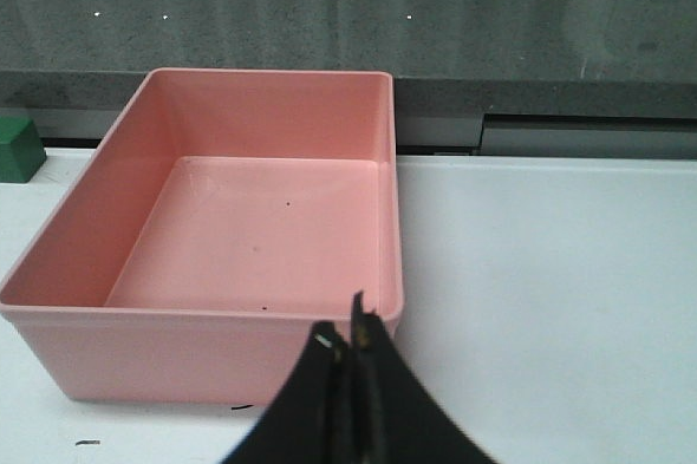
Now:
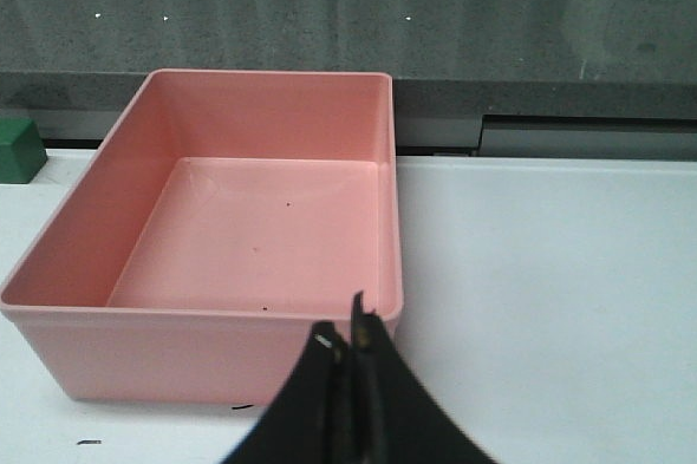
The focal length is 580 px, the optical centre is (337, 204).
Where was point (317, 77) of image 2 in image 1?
[317, 76]
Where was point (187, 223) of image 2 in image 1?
[186, 223]
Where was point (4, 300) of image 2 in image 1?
[1, 300]
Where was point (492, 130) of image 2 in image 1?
[492, 129]
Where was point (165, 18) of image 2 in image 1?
[165, 17]
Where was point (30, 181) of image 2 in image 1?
[29, 180]
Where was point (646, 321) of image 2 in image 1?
[648, 321]
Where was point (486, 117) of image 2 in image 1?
[486, 116]
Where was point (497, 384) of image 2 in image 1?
[498, 384]
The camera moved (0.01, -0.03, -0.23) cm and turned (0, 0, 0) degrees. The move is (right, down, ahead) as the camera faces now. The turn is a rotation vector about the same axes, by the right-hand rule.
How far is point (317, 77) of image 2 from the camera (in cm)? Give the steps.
Same point in image 1: (317, 76)
Lens distortion: small
Without the rotation = (317, 76) rotated by (0, 0, 0) degrees = (317, 76)
Parallax in y = 76 − 77 = -1 px, too small to triangulate
Depth by eye ≈ 57.1 cm
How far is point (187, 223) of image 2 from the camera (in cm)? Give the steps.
Same point in image 1: (186, 223)
Lens distortion: small
Without the rotation = (186, 223) rotated by (0, 0, 0) degrees = (186, 223)
Parallax in x = 186 − 187 = -1 px, too small to triangulate
Depth by eye ≈ 54.5 cm
